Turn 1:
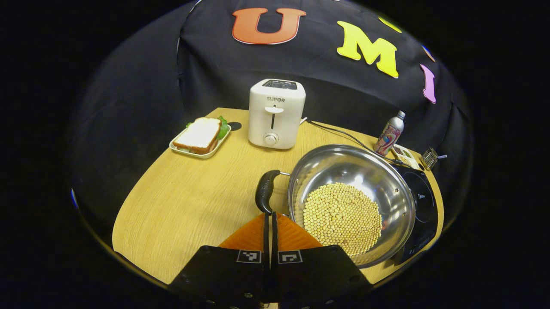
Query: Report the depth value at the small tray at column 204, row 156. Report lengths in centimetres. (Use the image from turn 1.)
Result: 27.6
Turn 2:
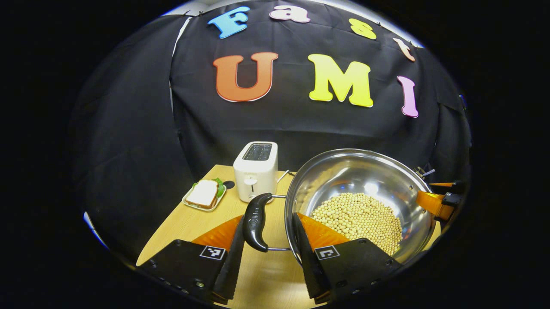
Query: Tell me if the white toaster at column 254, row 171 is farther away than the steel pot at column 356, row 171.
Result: Yes
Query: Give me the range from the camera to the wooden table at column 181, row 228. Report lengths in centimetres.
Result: 29.4
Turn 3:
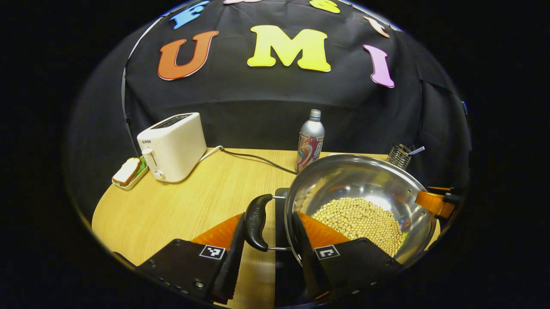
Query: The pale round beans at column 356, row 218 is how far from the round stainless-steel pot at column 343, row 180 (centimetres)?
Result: 8.1
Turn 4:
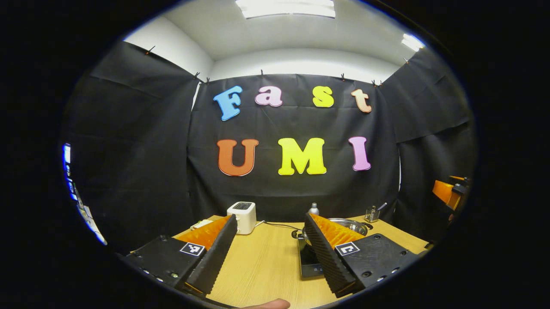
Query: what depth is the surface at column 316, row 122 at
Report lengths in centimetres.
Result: 105.6
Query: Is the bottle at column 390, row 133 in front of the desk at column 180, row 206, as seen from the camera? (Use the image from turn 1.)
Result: No
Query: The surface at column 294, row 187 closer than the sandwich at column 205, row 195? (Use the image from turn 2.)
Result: Yes
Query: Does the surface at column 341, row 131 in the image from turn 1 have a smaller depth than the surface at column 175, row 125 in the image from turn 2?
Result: Yes
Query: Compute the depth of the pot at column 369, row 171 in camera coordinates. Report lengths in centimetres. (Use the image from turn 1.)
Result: 26.0
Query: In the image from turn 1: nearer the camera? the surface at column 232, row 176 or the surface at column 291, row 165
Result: surface at column 232, row 176
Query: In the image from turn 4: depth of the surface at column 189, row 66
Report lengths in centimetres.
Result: 116.0
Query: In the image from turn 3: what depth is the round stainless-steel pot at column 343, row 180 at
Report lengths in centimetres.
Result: 21.9
